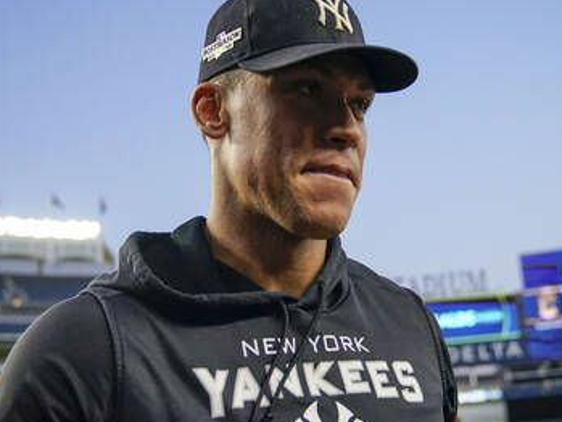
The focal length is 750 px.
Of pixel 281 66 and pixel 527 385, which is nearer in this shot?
pixel 281 66

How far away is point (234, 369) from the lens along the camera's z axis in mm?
1569

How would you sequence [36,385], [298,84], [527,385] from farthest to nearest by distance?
1. [527,385]
2. [298,84]
3. [36,385]

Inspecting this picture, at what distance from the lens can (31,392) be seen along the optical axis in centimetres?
139

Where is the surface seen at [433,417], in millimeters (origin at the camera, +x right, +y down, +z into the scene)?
(360, 487, 1736)

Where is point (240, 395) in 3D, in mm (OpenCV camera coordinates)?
(-83, 380, 1530)

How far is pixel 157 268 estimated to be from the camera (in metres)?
1.71

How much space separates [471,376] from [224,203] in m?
50.9

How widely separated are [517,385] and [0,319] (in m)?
34.0

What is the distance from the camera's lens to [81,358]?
4.71 ft

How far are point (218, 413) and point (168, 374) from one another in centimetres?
13

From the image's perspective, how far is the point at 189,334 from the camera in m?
1.59

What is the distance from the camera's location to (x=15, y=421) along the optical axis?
1.37 meters

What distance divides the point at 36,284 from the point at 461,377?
31.2 meters

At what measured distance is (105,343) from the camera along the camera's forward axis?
1.48 meters

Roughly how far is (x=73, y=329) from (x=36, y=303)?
55147mm

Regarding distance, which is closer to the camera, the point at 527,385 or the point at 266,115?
the point at 266,115

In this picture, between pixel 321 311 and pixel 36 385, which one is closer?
pixel 36 385

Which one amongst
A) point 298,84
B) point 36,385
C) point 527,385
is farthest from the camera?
point 527,385

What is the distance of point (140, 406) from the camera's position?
4.70 feet

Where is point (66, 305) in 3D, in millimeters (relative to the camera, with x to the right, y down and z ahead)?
(-442, 195, 1547)

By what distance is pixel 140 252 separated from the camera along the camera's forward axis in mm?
1767

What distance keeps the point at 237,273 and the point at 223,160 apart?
274 millimetres
